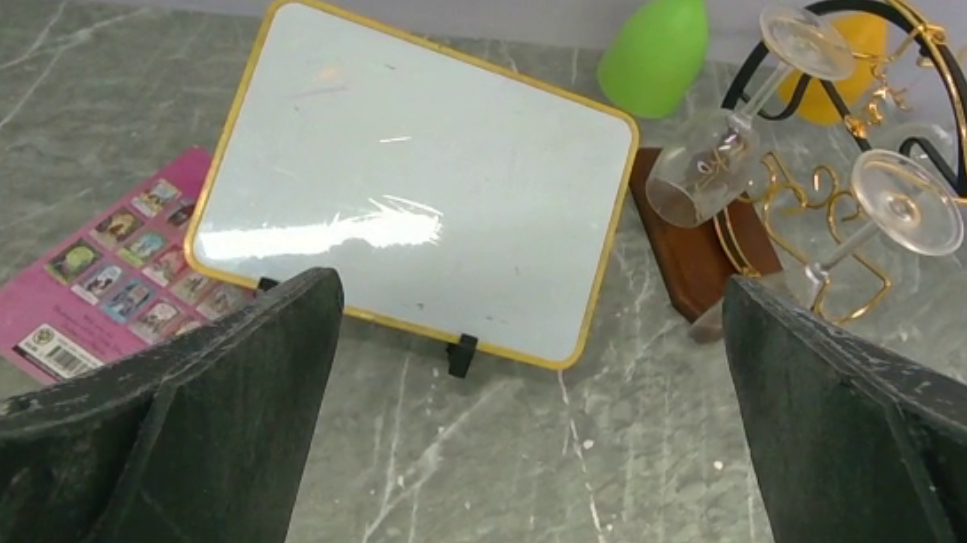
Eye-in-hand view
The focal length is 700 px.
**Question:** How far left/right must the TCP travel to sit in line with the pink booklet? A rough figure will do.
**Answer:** 0.29m left to line up with the pink booklet.

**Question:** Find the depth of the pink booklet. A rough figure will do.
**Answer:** Roughly 0.48m.

